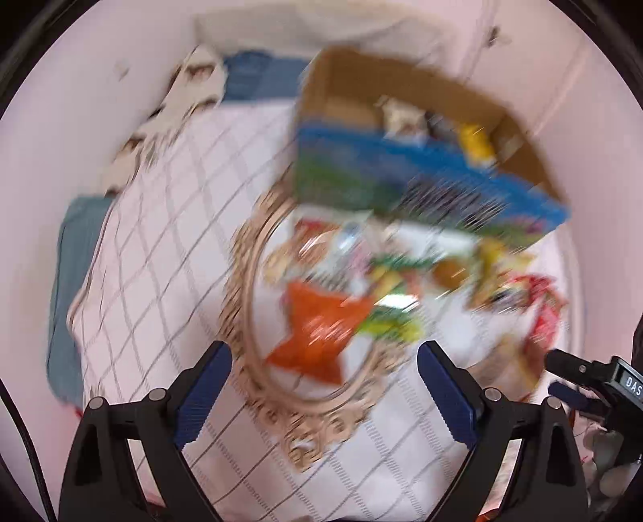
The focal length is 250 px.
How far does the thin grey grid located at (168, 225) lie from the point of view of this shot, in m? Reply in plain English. The thin grey grid located at (168, 225) appears at a camera distance of 0.267 metres.
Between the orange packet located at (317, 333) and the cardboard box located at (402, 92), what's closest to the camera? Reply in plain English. Between the orange packet located at (317, 333) and the cardboard box located at (402, 92), the lens is nearest to the orange packet.
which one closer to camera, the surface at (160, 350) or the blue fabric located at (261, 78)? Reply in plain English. Comparing the surface at (160, 350) with the blue fabric located at (261, 78), the nearer to the camera is the surface at (160, 350).
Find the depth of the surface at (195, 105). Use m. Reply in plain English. Seen from the camera, the surface at (195, 105) lies at a depth of 0.791 metres.
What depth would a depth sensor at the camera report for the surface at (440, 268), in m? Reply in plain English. The surface at (440, 268) lies at roughly 0.249 metres from the camera.
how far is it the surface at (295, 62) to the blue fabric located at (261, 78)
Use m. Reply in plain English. A string stretched from the surface at (295, 62) to the blue fabric located at (261, 78) would measure 0.249 metres.
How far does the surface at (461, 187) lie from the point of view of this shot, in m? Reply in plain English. The range from the camera to the surface at (461, 187) is 0.179 metres.
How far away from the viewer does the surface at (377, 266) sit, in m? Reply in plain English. Measured from the camera, the surface at (377, 266) is 0.252 metres away.
